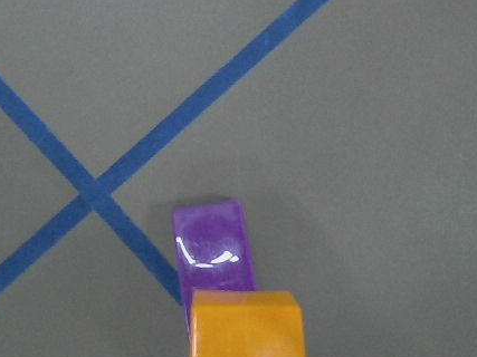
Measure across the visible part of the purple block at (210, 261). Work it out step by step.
Actual span: about 3.2 cm
Edges: (178, 267), (251, 254)
Span in the image = sqrt((251 - 178)^2 + (267 - 254)^2) = 74 px
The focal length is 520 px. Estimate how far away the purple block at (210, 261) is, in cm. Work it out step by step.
Distance from the camera = focal length * actual span / span in the image = 520 * 3.2 / 74 = 22.5 cm
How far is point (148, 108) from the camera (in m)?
0.244
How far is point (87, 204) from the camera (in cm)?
24.3
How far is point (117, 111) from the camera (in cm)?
24.4
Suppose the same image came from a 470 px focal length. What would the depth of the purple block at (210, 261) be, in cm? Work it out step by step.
Distance from the camera = focal length * actual span / span in the image = 470 * 3.2 / 74 = 20.3 cm
